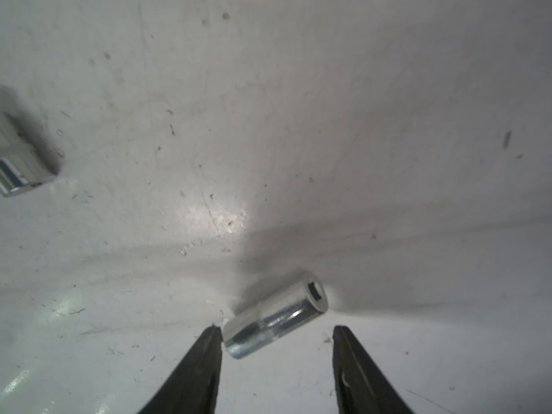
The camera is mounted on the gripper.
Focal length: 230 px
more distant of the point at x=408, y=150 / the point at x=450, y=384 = The point at x=450, y=384.
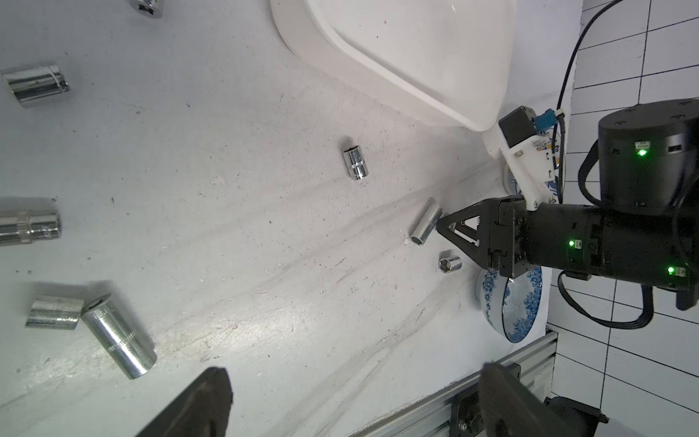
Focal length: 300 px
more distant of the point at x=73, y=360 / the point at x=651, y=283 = The point at x=651, y=283.
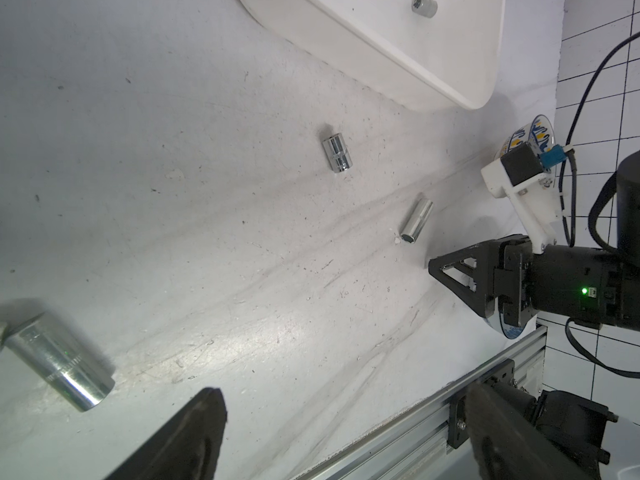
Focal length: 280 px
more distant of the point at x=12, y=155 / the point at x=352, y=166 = The point at x=352, y=166.
